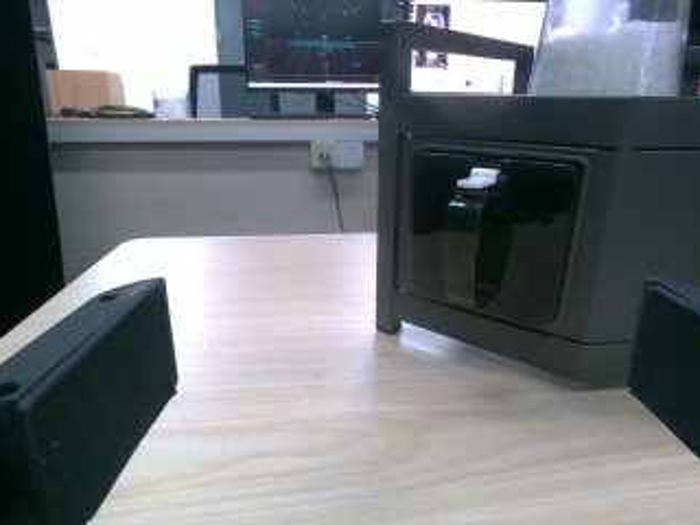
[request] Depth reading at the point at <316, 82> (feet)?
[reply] 5.8
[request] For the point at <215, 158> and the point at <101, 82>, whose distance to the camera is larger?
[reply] point at <101, 82>
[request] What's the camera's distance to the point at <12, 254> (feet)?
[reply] 3.8
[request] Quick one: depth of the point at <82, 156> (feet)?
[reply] 4.8
